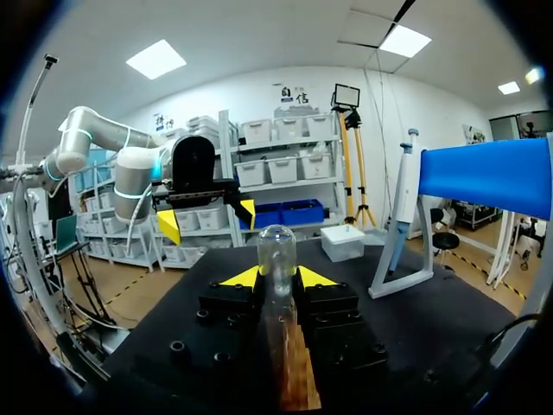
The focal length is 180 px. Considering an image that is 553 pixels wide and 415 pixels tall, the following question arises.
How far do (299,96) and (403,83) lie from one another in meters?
1.909

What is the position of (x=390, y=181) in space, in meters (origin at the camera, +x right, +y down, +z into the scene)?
(1.577, -0.280, 2.249)

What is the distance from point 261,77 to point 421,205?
8.624 feet

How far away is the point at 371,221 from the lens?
1.896 m

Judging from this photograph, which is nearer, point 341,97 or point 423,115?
point 341,97

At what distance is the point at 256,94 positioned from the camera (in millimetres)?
2173

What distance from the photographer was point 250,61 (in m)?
1.892

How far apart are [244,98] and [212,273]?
2.375 metres

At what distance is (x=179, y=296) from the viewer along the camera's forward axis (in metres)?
0.355

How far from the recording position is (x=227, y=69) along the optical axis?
1979 mm

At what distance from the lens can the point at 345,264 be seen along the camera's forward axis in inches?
17.77

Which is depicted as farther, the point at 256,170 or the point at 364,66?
the point at 364,66

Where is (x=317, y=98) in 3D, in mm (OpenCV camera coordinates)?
(505, -1390, 2160)

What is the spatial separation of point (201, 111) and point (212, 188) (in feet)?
8.337

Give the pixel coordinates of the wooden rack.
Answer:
(297, 372)

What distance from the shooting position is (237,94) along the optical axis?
217.7 cm

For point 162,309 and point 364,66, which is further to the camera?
point 364,66

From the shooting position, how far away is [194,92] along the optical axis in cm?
217.8

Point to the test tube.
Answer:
(277,255)
